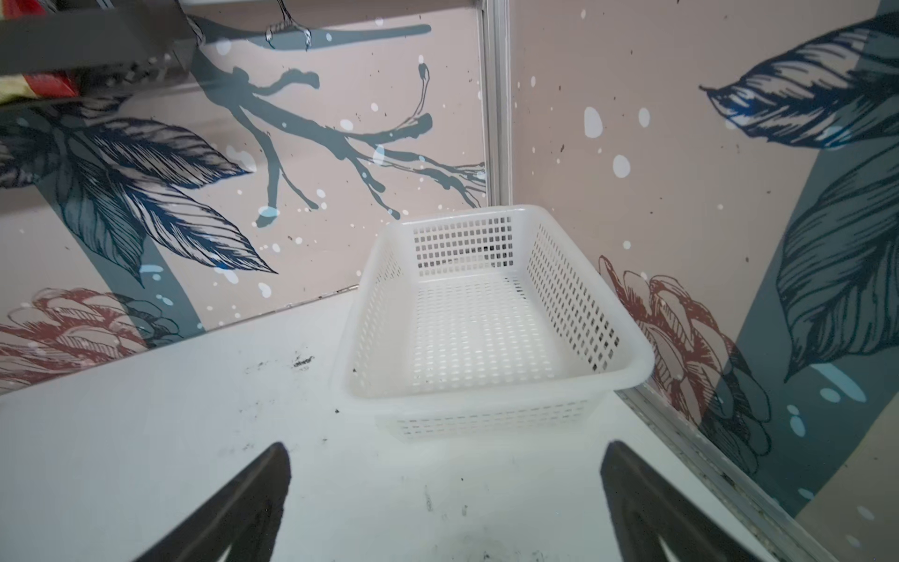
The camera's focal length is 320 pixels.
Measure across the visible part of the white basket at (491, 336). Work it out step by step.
True size ~ 26.4 cm
Edges: (343, 334), (622, 305)
Apparent size = sqrt((622 - 343)**2 + (334 - 305)**2) = 281 px
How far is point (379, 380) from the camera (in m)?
0.334
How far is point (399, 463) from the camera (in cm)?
30.6
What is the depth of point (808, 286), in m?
0.222
